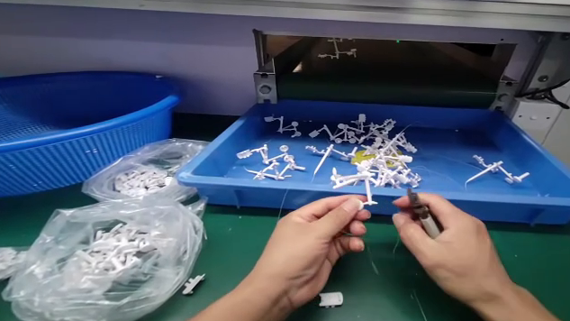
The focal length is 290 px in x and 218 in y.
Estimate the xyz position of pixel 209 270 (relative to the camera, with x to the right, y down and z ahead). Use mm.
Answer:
(-78, 160, 395)

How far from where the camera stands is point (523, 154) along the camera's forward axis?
18.56 inches

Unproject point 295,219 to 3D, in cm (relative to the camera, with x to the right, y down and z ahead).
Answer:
(1.3, 7.7, 31.6)

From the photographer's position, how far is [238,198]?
0.440 m

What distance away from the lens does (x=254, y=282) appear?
0.272 metres

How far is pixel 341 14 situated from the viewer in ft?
1.222

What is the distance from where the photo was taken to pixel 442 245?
0.846ft

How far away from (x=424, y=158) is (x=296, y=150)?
26.2 centimetres

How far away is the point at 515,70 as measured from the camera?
1.635 feet

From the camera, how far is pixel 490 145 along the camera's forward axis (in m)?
0.555

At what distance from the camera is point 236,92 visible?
2.200 ft

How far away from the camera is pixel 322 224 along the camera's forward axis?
29.2cm

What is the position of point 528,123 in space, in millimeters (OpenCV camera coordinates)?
(525, -96, 518)
